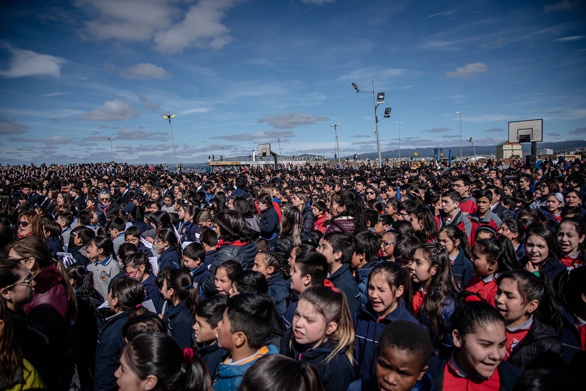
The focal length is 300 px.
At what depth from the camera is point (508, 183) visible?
357 inches

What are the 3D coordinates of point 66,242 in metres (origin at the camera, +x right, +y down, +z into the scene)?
(-5.00, 1.03, 6.63)

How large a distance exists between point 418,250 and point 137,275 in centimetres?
376

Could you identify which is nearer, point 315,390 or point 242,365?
point 315,390

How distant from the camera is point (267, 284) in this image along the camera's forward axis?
11.3 ft

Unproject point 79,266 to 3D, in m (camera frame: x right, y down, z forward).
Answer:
(-3.25, 1.07, 4.56)

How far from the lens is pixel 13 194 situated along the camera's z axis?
459 inches

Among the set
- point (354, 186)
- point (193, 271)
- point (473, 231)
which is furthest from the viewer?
point (354, 186)

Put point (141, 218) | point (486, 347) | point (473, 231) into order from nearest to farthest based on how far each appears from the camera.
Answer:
point (486, 347)
point (473, 231)
point (141, 218)

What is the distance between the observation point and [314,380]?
1663 millimetres

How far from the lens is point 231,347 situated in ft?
7.54

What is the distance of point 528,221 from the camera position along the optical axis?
495cm

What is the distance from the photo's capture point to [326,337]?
246cm

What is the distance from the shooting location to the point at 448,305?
2998 mm

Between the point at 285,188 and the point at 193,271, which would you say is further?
the point at 285,188

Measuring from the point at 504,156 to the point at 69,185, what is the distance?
153ft

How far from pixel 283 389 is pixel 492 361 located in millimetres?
1409

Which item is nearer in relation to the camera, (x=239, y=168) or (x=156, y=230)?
(x=156, y=230)

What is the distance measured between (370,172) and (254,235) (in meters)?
15.0

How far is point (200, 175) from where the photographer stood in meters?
19.3

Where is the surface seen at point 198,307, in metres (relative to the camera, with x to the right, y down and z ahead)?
(-0.90, 1.07, 2.89)

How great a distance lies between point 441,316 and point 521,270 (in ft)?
2.73

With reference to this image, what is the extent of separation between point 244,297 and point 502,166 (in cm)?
2732
